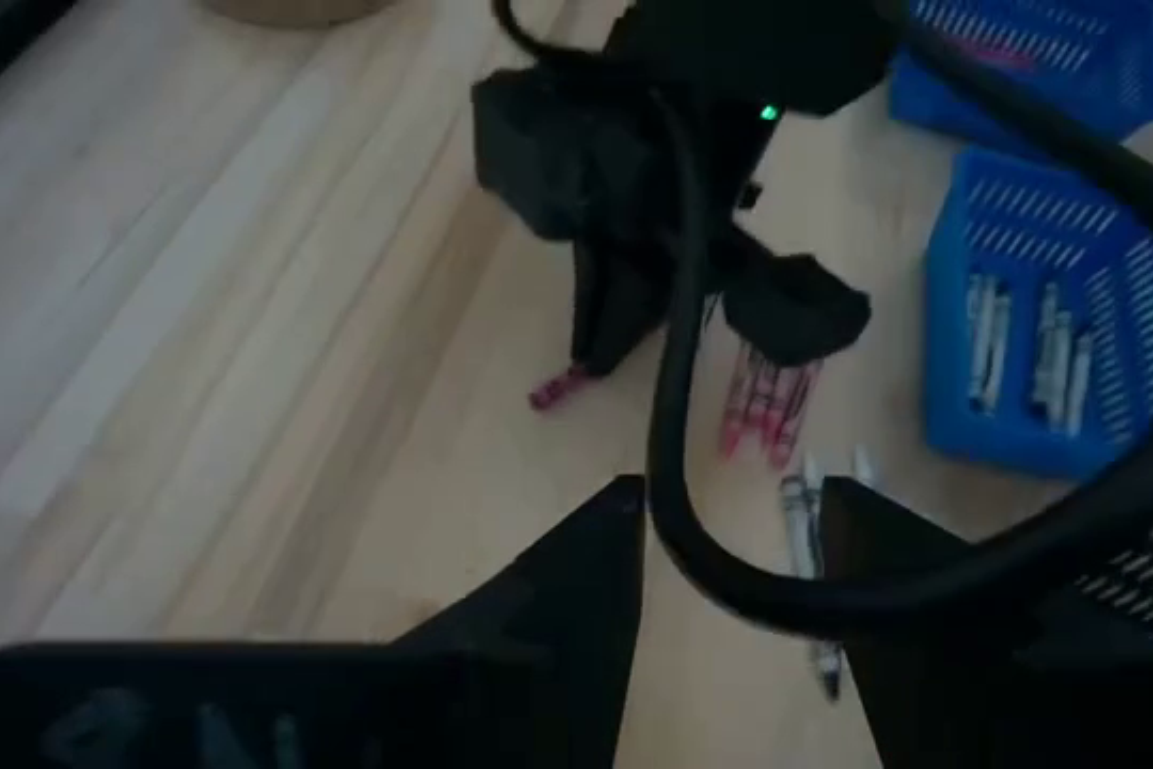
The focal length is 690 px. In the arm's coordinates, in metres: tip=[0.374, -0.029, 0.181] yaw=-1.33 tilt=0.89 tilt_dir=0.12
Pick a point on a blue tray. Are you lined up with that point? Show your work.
Blue tray: pixel (1034, 227)
Going straight down, the gripper lands at: (634, 682)
Offset right in the image ~ 0.200 m
Offset up in the image ~ 0.221 m
Image right, in the arm's axes = (cos(yaw), sin(yaw)) = (cos(-1.33), sin(-1.33)) = (0.238, -0.971)
Image up, in the arm's axes = (-sin(yaw), cos(yaw)) = (0.971, 0.238)
Move = offset right * image right + offset up * image up = 0.200 * (0.238, -0.971) + 0.221 * (0.971, 0.238) = (0.262, -0.142) m
Target = tip + move = (0.374, -0.029) + (0.262, -0.142) = (0.636, -0.171) m
Distance to move = sqrt(0.262**2 + (-0.142)**2) = 0.298 m
Lined up (within 0.02 m)? 0.298 >= 0.02, so no
